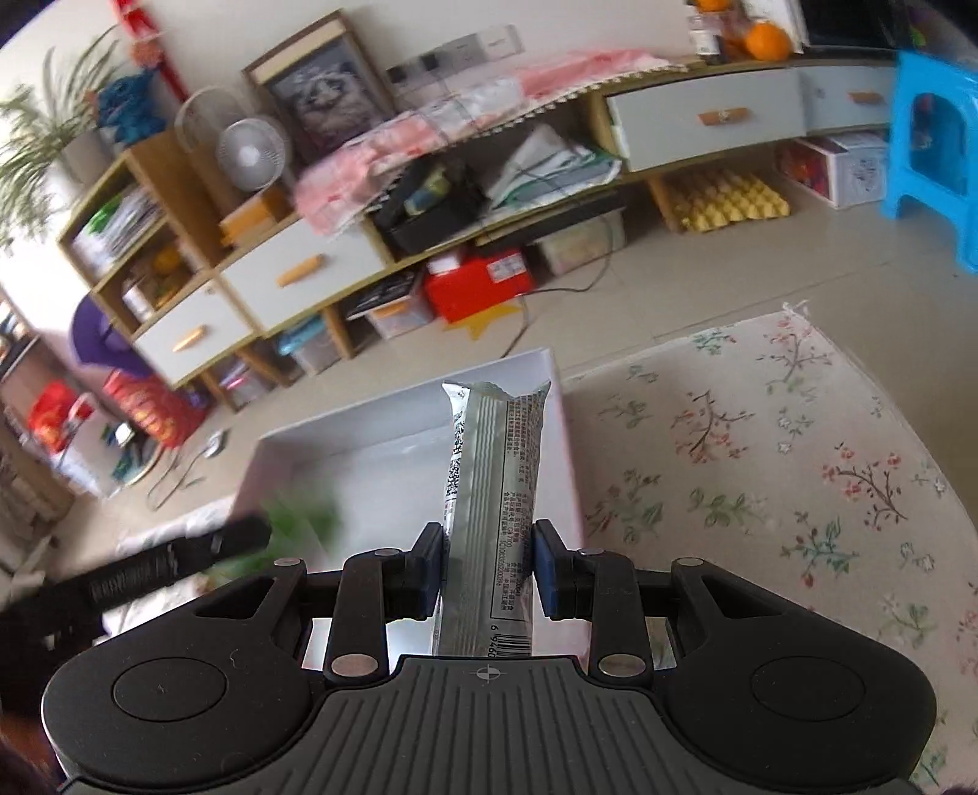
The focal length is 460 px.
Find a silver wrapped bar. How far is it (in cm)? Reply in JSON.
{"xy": [492, 508], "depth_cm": 12.1}
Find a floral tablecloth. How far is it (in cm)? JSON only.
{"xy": [795, 465], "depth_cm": 20.9}
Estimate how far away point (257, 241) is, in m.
0.830
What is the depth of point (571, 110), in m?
0.815
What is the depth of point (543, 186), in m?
0.794
